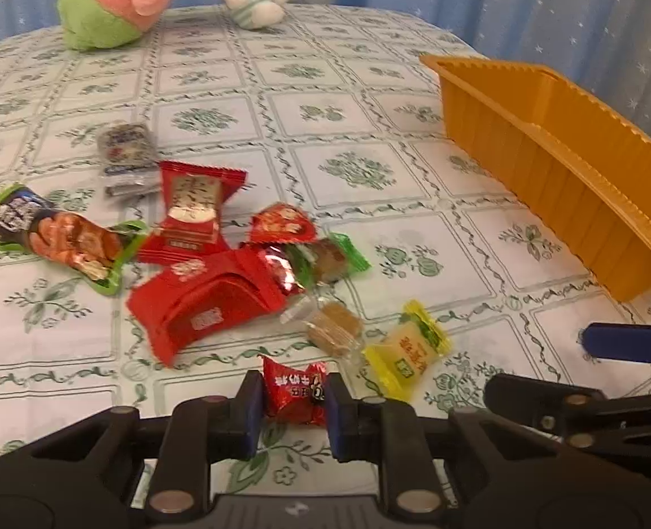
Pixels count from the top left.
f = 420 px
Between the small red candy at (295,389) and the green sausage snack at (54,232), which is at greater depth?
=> green sausage snack
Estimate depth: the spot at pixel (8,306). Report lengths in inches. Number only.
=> 6.8
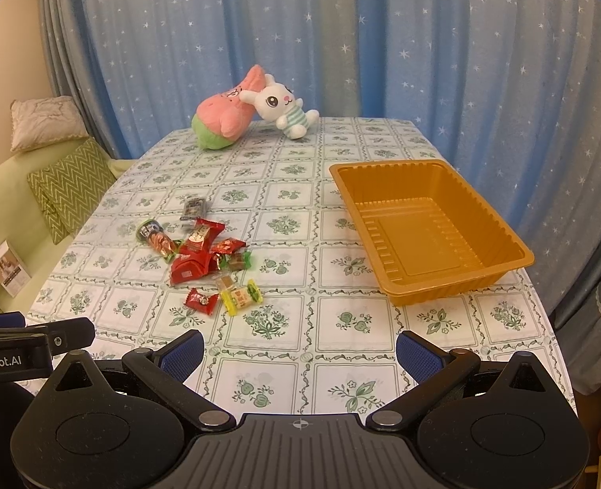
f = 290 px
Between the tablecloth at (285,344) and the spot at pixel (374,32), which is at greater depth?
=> spot at pixel (374,32)
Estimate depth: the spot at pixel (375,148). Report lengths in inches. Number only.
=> 25.4
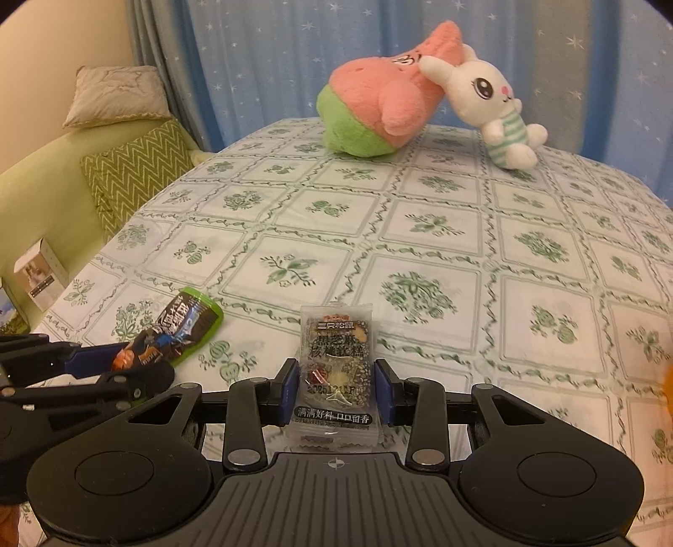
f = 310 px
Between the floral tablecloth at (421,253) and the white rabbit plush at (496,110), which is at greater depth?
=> white rabbit plush
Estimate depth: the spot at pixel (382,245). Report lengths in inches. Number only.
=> 9.6
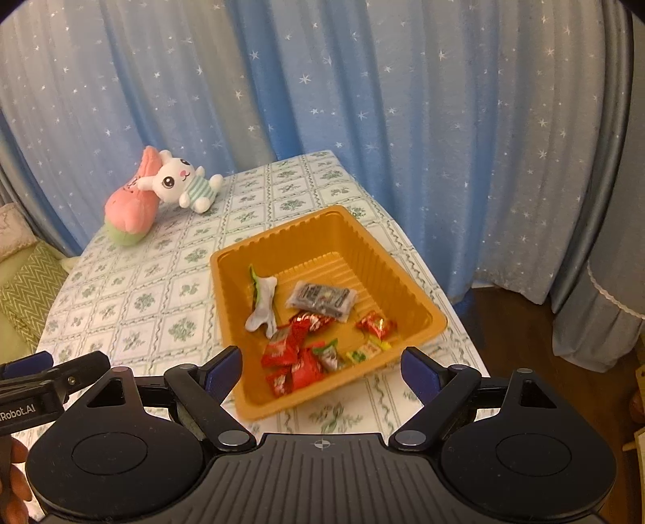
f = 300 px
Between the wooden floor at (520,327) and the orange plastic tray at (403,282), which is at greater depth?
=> wooden floor
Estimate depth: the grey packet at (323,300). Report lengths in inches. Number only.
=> 14.6
